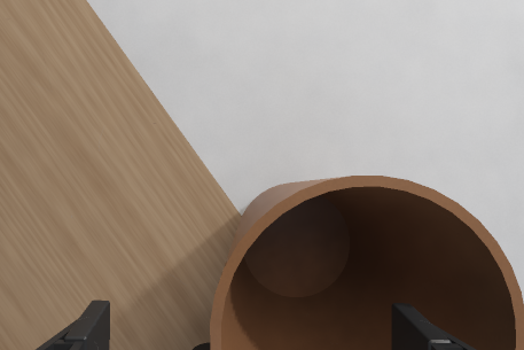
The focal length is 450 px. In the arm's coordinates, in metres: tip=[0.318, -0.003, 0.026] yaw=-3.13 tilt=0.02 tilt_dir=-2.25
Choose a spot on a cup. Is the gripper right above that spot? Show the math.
Cup: pixel (347, 289)
Going straight down, the gripper lands at: (240, 280)
Error right in the picture: about 0.051 m
Error up in the picture: about -0.011 m
Picture right, in the arm's axes = (cos(yaw), sin(yaw)) = (cos(-3.13), sin(-3.13)) = (-1.000, -0.012)
Picture up, in the arm's axes = (-sin(yaw), cos(yaw)) = (0.012, -1.000)
Move = error right * picture right + error up * picture up = 0.051 * (-1.000, -0.012) + (-0.011) * (0.012, -1.000) = (-0.051, 0.010) m
Target = tip + move = (0.318, -0.003) + (-0.051, 0.010) = (0.267, 0.007) m
Length of the move = sqrt((-0.051)^2 + 0.010^2) = 0.052 m
Lined up (within 0.02 m)? 0.052 >= 0.02, so no
